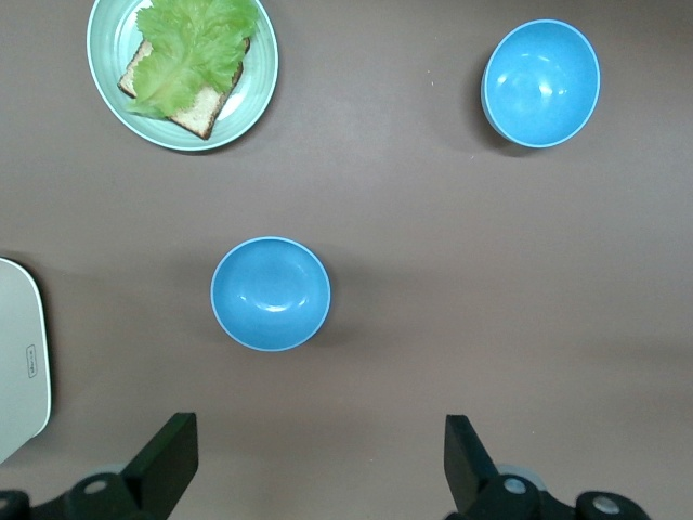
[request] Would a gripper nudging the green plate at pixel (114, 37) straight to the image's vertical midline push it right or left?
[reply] Right.
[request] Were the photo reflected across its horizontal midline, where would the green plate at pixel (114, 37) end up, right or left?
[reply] Left.
